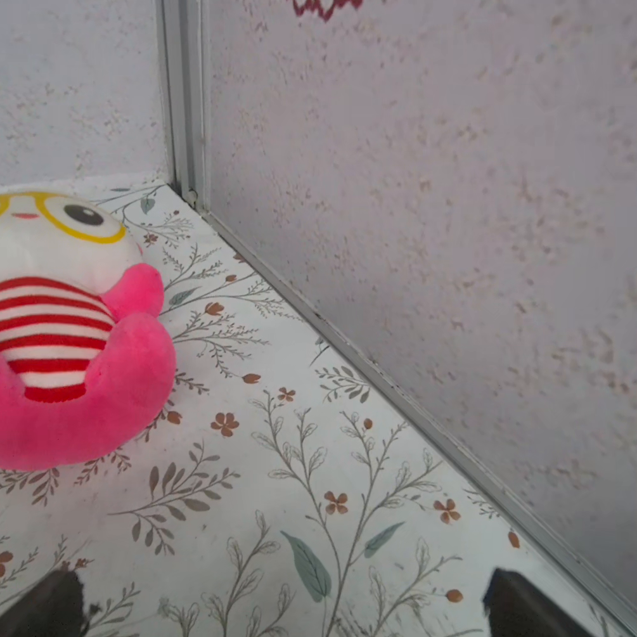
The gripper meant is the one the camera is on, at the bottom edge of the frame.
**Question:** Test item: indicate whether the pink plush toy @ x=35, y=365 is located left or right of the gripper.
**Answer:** Left

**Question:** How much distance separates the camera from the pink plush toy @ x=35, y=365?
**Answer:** 19.6 cm

